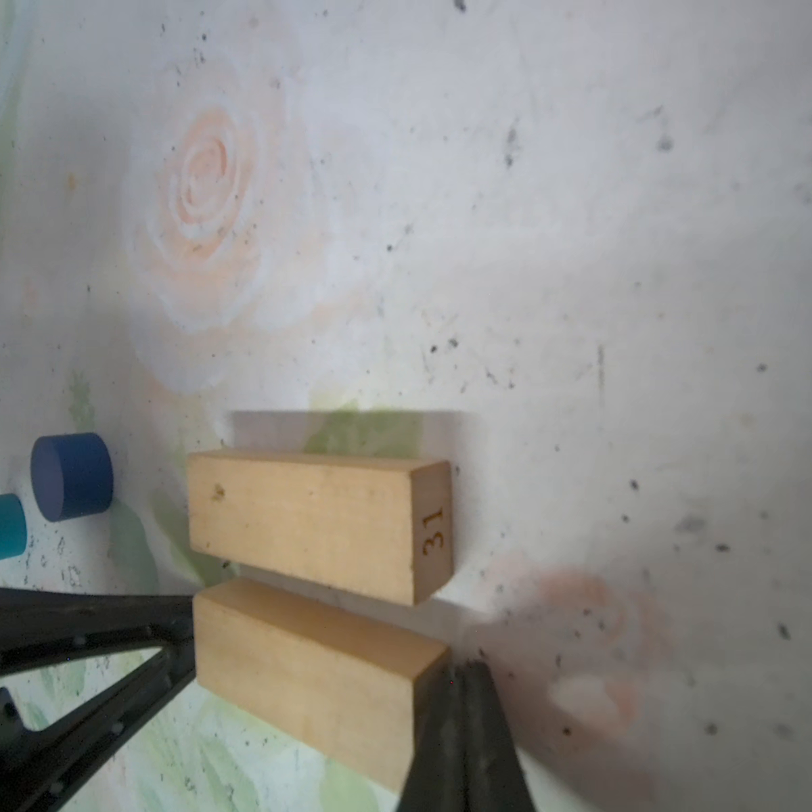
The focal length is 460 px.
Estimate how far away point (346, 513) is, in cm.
9.3
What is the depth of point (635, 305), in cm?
7.6
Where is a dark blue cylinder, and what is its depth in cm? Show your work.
Pixel: (72, 471)
Endpoints: (31, 481), (112, 470)
Apparent span = √((112 − 31)² + (481 − 470)²) = 82 px
Actual span ≈ 3.0 cm
Distance = focal length × actual span / apparent span = 460 × 3.0 / 82 = 16.8 cm
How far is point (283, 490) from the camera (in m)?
0.102
